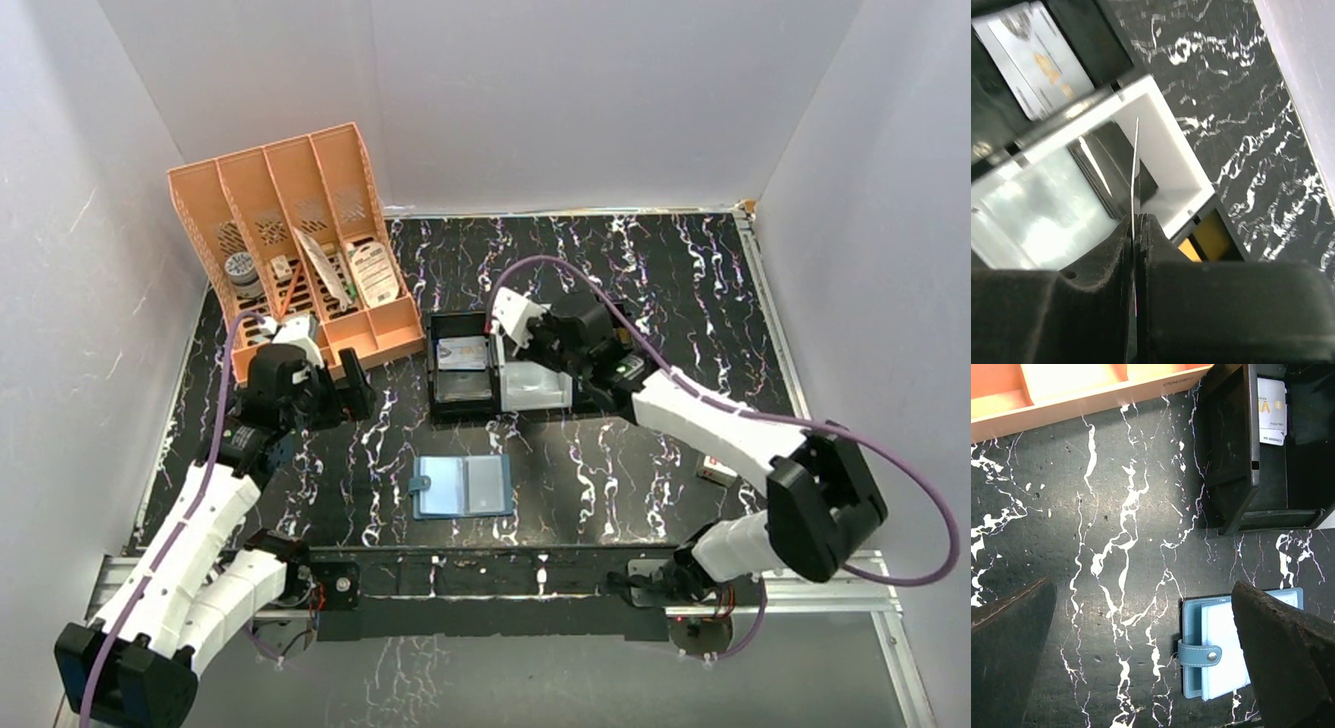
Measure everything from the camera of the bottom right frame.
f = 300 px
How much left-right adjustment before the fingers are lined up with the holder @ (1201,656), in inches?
Just about 2.2 inches to the right.
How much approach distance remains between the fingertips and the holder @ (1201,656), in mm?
Looks like 23 millimeters.
